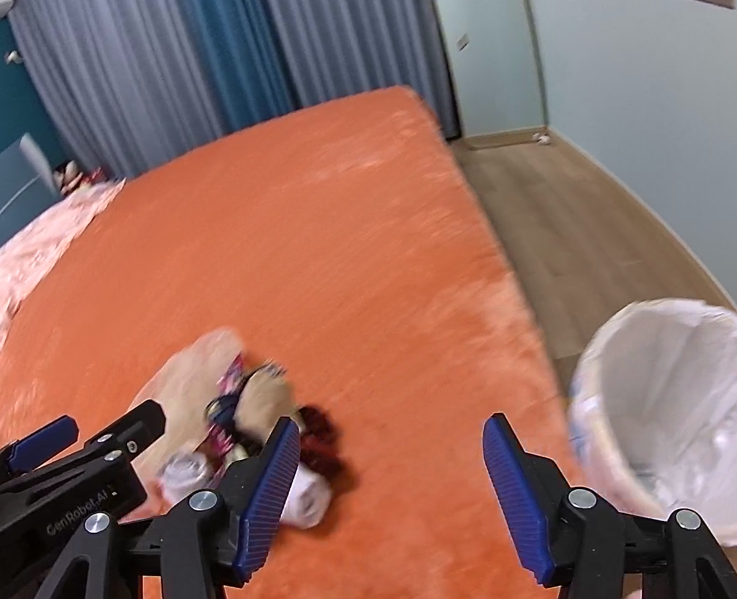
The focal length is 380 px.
Input: Where in the image can you see a fuzzy orange blanket?
Output: x=339, y=235
Input: Can you see a wooden floor? Answer yes or no.
Output: yes
Input: Where in the image do you see the bin, and how far from the camera (in feet)?
Output: x=698, y=408, 1.0 feet
